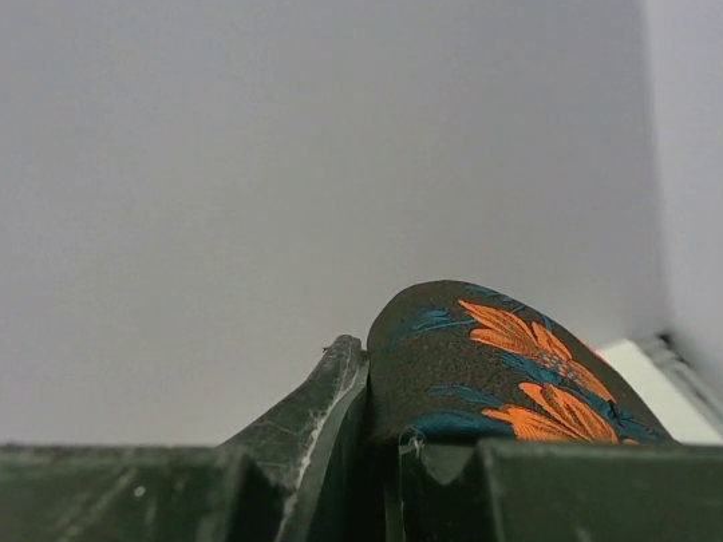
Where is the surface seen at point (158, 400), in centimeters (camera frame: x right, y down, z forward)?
(-27.2, 17.5, 78.8)

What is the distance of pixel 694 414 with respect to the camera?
72.2cm

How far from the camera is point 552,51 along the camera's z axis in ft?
2.083

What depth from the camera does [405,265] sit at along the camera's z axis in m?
0.743

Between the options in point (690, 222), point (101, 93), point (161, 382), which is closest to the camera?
point (101, 93)

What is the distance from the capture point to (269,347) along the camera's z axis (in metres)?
0.773

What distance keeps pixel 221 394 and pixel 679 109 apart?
2.199ft

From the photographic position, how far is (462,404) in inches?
3.61

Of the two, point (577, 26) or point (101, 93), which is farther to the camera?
point (577, 26)

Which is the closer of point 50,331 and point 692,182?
point 692,182

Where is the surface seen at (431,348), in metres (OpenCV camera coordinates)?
(0.014, 0.015, 0.114)

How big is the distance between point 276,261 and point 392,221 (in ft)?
0.491

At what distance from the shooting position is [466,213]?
718 mm

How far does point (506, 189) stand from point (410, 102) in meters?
0.167

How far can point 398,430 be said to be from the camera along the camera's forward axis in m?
0.084

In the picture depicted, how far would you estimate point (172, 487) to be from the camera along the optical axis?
0.032 m

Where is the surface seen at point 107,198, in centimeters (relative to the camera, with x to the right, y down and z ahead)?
(-27.5, -7.9, 64.0)

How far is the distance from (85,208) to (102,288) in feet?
0.341

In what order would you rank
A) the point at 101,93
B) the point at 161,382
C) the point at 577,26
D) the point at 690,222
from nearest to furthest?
the point at 101,93, the point at 577,26, the point at 690,222, the point at 161,382

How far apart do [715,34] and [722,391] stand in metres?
0.475

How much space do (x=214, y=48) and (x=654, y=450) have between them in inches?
24.22

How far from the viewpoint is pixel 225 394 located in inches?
31.52
